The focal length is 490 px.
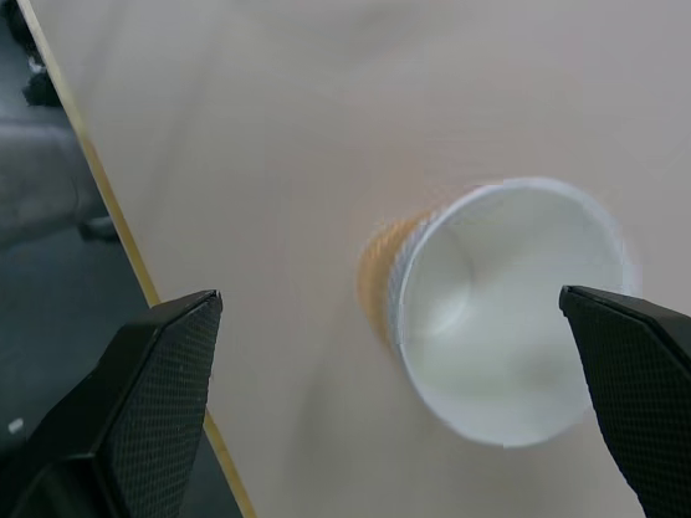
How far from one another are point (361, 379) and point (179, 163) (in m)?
0.12

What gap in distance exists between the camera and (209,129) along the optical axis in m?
0.20

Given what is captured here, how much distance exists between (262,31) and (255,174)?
2.34 inches

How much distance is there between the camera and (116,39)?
0.619ft

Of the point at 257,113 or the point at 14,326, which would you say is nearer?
the point at 257,113

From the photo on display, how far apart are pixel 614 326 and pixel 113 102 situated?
0.620ft

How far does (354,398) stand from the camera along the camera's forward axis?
220 millimetres

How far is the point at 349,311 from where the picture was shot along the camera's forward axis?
21.7 cm

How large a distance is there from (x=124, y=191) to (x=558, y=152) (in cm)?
19.8

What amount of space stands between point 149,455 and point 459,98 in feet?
0.66

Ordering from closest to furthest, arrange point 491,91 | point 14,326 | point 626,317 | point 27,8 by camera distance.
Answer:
1. point 626,317
2. point 27,8
3. point 491,91
4. point 14,326

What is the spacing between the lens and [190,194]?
0.657 ft

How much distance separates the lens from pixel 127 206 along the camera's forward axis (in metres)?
0.20

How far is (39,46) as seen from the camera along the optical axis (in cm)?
18.4

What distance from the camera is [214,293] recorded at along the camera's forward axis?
10.2cm

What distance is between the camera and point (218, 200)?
0.20 metres

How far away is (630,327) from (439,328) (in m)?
0.14

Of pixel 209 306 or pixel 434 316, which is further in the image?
pixel 434 316

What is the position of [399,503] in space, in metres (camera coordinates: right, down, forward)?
(0.025, 0.112, 0.227)

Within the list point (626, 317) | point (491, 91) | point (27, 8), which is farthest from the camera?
point (491, 91)

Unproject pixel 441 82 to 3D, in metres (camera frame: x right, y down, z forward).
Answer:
(0.043, -0.080, 0.220)

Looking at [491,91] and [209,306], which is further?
[491,91]

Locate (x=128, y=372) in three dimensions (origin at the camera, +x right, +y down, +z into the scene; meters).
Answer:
(-0.029, 0.015, 0.066)
